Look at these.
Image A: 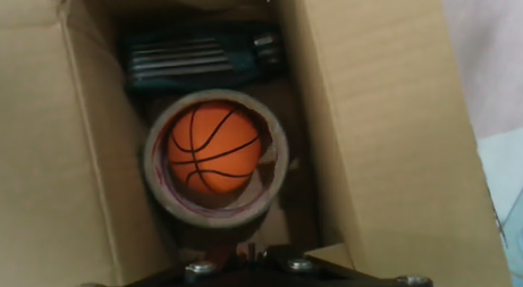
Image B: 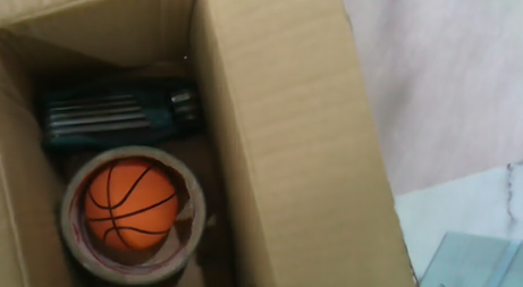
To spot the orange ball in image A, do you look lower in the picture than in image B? no
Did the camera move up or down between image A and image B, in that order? up
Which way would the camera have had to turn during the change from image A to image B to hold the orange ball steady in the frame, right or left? left
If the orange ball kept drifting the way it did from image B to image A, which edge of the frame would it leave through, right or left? right
